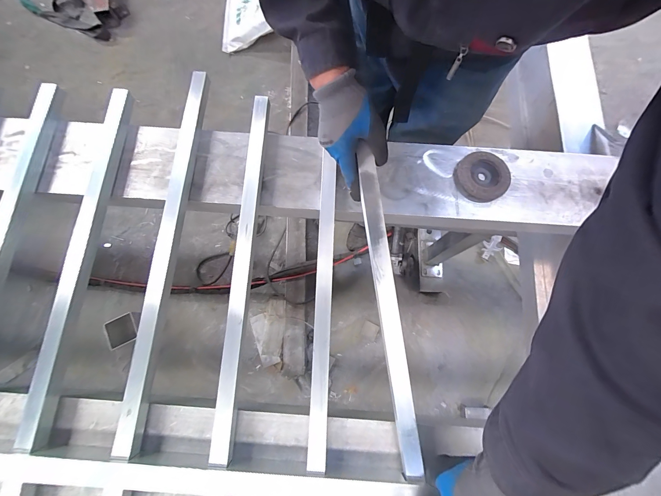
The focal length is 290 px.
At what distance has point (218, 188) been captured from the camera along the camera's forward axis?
53.1 cm

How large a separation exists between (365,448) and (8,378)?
1.526 meters

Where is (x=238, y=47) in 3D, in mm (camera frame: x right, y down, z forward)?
(-448, -984, 1425)

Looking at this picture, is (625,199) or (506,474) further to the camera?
(506,474)

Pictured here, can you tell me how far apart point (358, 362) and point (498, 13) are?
1076 millimetres

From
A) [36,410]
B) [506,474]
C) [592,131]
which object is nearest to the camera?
[506,474]

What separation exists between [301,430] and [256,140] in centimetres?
49.0

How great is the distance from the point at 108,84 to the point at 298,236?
1.308 metres

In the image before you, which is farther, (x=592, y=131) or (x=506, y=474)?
(x=592, y=131)

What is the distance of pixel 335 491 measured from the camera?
1.299ft

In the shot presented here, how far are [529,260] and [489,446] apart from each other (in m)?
0.496

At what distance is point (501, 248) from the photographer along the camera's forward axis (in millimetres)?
1178

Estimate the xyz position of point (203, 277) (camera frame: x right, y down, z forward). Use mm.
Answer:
(-519, 121, 1188)

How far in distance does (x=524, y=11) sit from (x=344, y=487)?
54.0cm

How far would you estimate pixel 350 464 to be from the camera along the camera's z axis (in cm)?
43.0

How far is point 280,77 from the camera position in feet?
4.579

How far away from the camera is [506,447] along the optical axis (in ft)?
0.972

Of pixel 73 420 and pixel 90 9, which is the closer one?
pixel 73 420

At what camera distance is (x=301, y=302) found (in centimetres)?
108.8

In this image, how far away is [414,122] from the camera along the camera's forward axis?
635mm

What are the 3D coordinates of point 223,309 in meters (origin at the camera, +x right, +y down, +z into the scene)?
(-0.453, 0.258, 1.227)

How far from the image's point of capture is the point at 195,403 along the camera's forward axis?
46.1 cm

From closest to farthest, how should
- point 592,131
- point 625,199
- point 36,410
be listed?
point 625,199
point 36,410
point 592,131
